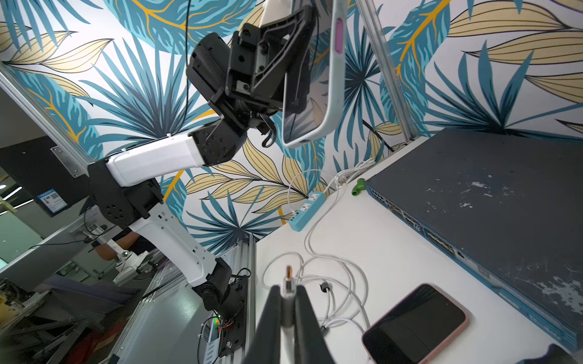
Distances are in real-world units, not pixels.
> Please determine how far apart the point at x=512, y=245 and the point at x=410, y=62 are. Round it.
0.53 metres
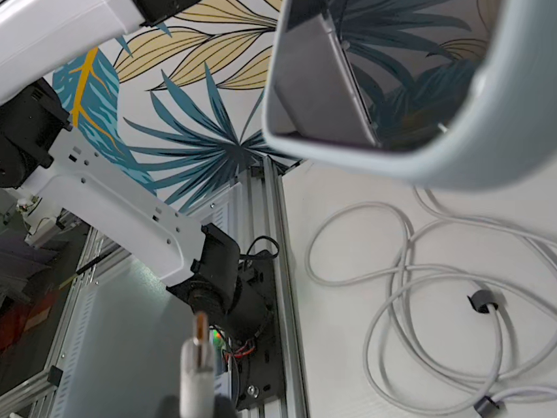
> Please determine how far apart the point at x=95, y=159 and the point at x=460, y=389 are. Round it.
0.37 metres
